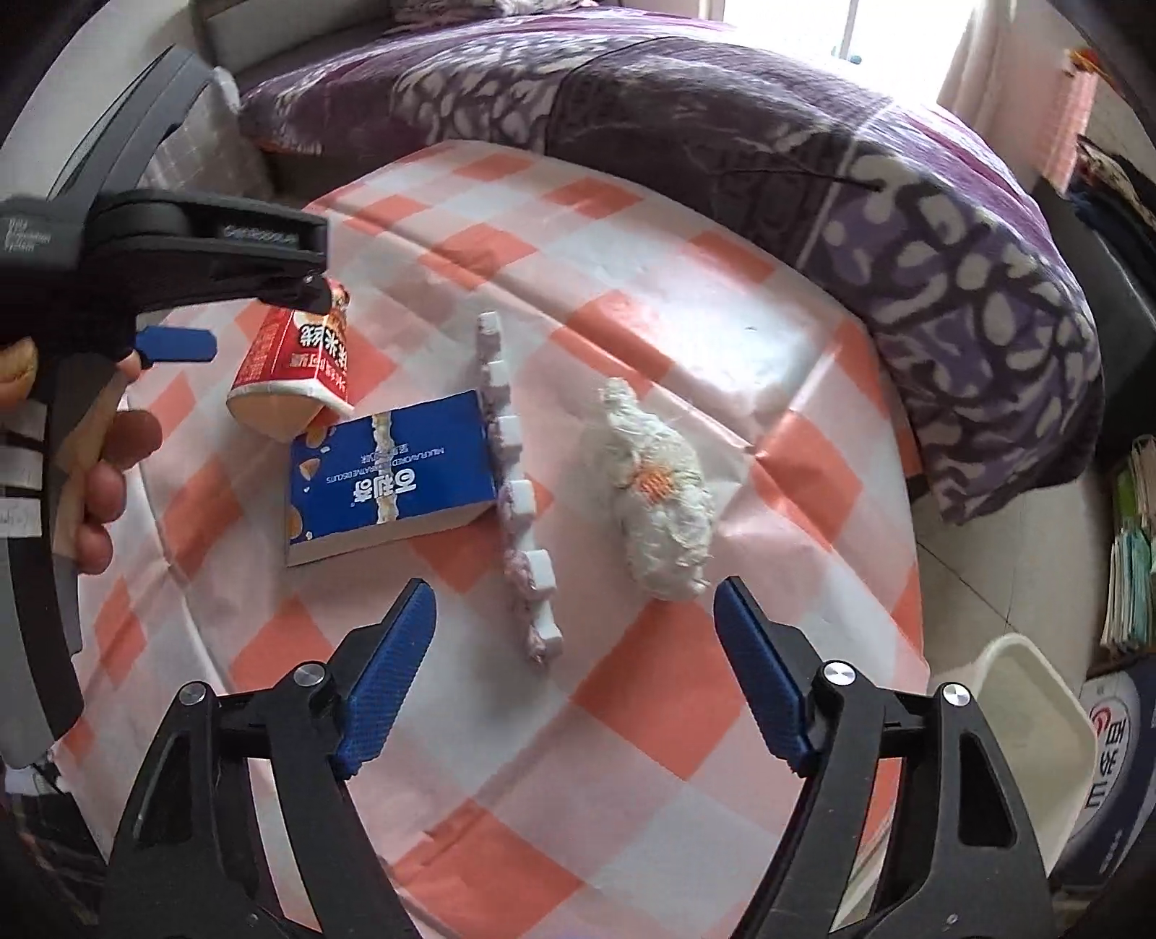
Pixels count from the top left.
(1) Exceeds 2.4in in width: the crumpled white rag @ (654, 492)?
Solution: No.
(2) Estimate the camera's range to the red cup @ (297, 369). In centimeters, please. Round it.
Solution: 17cm.
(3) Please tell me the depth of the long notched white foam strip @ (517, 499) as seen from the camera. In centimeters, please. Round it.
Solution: 16cm.
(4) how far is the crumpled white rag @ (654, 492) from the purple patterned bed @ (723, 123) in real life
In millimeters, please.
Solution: 306mm.
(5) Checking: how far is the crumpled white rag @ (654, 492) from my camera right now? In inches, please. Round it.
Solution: 6in.
